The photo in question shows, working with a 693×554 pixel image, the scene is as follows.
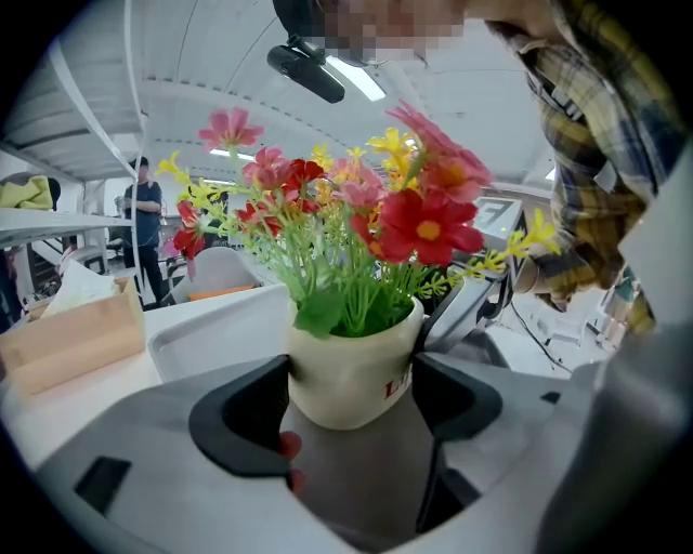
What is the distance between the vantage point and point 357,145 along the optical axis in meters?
3.08

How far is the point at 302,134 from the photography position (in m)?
2.60

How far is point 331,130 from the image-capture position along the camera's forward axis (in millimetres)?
2531

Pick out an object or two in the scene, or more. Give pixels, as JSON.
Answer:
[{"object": "light wooden box", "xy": [65, 337]}]
